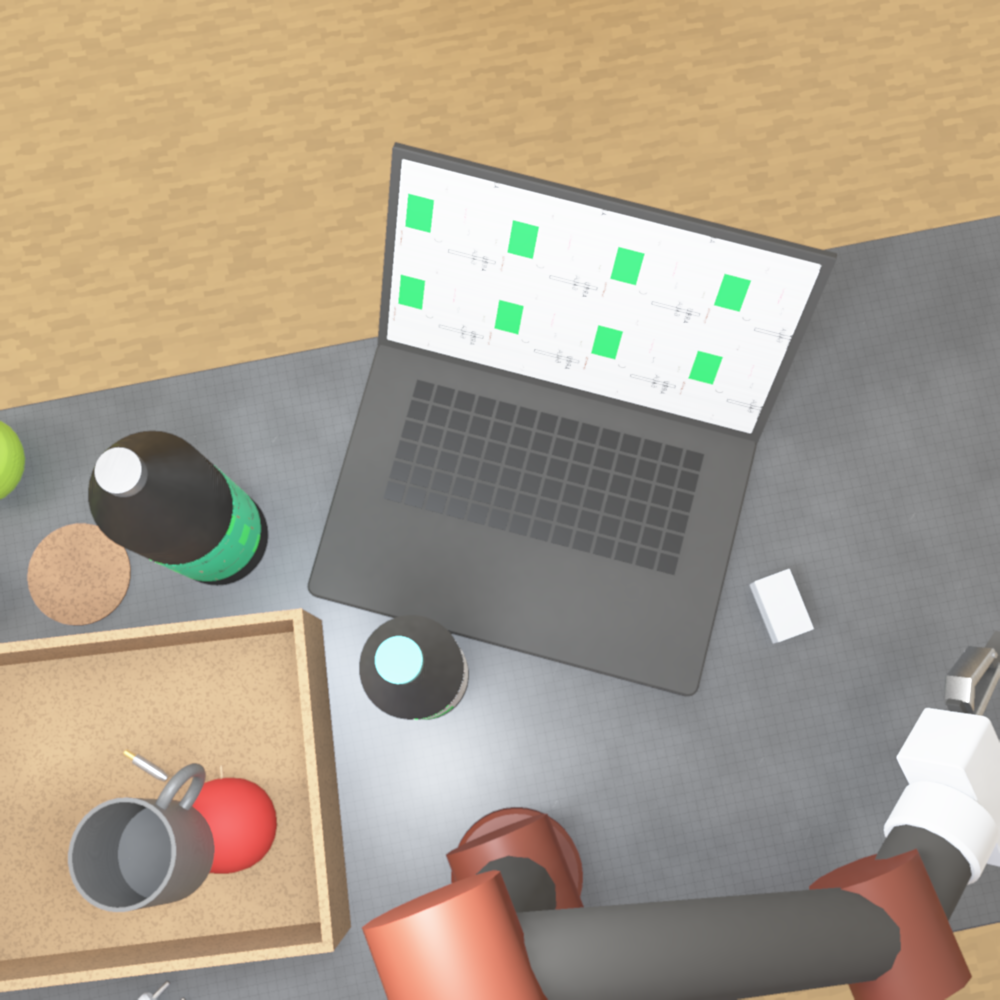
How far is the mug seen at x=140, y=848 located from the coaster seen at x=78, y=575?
254 millimeters.

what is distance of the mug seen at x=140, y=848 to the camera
1041 millimeters.

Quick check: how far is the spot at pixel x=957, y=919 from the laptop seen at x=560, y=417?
544 millimeters.

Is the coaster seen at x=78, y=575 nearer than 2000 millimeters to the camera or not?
Yes.

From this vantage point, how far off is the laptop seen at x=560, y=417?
1173 millimeters.

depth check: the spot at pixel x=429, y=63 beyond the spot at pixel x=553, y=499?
Yes.

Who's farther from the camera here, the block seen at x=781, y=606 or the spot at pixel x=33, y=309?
The spot at pixel x=33, y=309.

